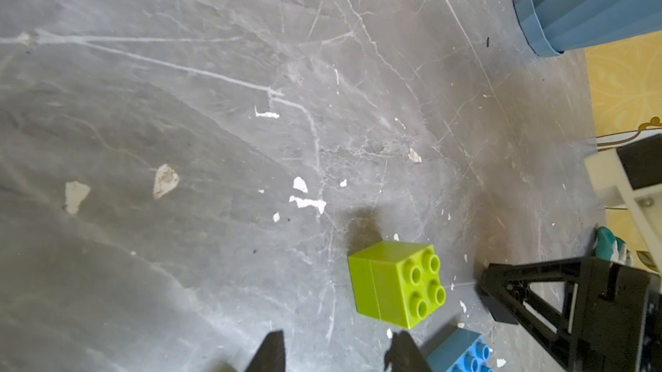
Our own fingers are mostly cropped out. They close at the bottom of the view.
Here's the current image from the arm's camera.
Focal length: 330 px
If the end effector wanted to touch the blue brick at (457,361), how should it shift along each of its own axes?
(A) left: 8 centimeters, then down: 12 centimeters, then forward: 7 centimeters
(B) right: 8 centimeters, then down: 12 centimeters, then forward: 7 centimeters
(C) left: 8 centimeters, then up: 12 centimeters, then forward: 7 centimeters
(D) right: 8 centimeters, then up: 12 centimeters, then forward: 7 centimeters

(B)

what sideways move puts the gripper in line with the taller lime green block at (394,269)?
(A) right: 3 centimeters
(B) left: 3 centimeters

(A)

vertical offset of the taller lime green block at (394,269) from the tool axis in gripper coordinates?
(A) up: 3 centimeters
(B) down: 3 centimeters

(B)

